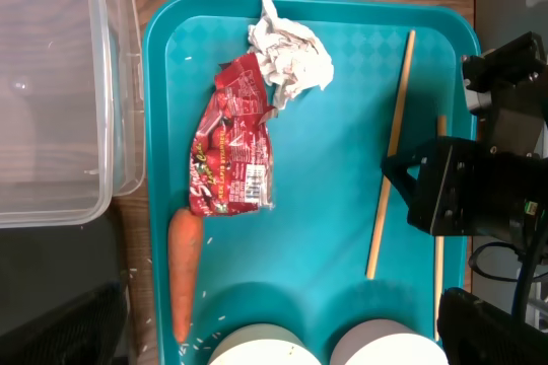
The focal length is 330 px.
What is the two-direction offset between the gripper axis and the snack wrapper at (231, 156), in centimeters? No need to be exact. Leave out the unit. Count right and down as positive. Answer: [-4, 3]
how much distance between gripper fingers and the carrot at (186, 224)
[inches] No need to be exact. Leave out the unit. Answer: 8
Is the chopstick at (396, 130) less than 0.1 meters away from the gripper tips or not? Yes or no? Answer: no
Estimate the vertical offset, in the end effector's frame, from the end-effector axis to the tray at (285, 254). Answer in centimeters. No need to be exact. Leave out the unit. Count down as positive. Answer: 13
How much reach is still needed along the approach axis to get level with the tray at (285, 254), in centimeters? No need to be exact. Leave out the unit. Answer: 19
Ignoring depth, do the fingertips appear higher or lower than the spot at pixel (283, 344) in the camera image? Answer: higher
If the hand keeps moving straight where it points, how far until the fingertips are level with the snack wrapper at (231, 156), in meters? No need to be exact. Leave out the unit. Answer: 0.19
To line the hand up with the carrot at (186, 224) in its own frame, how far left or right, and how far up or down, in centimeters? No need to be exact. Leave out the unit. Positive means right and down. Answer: [-8, 8]
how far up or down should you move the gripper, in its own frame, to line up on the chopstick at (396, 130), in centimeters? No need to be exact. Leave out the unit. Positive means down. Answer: 2
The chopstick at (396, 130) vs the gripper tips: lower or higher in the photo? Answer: higher
